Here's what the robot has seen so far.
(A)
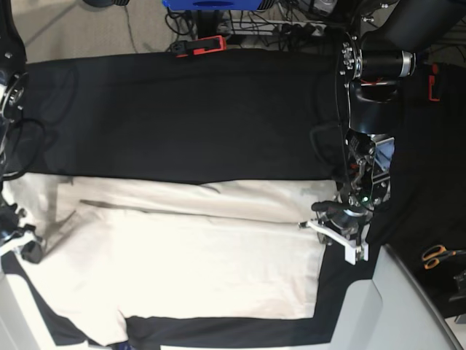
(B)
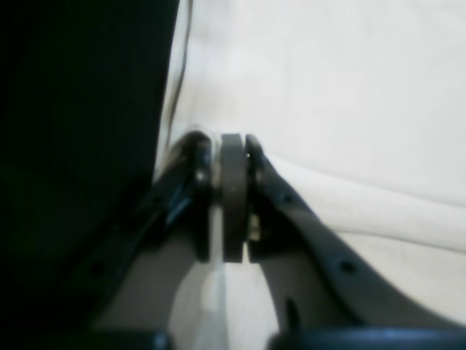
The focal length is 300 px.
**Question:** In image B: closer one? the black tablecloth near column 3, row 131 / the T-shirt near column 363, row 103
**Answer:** Looks like the black tablecloth.

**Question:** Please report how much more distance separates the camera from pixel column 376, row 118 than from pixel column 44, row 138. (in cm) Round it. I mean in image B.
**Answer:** Close to 4 centimetres.

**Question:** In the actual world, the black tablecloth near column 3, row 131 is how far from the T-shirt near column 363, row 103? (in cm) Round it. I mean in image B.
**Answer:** It comes to 21 centimetres.

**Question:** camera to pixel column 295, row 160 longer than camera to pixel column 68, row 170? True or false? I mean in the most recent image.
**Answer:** True

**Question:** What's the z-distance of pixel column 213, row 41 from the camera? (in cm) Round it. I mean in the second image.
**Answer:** Pixel column 213, row 41 sits about 19 centimetres away.

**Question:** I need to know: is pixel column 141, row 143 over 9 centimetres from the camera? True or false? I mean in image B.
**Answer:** True

